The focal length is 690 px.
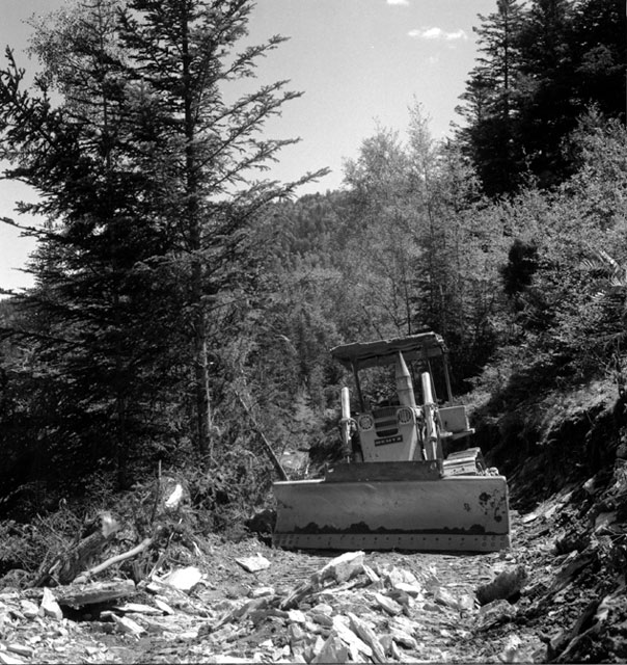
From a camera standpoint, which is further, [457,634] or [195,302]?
[195,302]

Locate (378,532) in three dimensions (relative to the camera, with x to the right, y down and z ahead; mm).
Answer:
(807, 2485, 8586)

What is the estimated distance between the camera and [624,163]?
52.1 feet

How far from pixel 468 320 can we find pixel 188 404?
41.5 feet

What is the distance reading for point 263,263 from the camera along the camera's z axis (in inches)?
425

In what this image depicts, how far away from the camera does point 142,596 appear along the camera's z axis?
21.0ft

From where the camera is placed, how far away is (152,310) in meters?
10.1

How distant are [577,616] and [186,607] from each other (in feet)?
11.9

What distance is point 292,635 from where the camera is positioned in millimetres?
4852

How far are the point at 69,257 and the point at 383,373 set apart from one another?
262 inches

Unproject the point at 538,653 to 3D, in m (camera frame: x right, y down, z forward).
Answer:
(1.37, 1.96, 4.22)

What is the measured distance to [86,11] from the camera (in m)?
16.0

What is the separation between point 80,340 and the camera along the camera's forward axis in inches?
426

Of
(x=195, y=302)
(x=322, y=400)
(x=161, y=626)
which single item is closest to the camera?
(x=161, y=626)

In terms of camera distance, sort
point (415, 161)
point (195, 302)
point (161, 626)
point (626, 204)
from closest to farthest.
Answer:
point (161, 626)
point (195, 302)
point (626, 204)
point (415, 161)

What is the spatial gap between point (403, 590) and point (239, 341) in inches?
221

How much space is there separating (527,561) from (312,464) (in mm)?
17600

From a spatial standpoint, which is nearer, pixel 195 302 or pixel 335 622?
pixel 335 622

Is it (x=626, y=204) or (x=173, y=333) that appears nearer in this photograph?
(x=173, y=333)

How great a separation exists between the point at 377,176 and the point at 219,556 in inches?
929

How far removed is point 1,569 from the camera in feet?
26.1

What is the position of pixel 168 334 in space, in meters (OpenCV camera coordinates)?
(-2.14, 0.02, 10.20)

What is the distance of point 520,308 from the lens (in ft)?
54.0
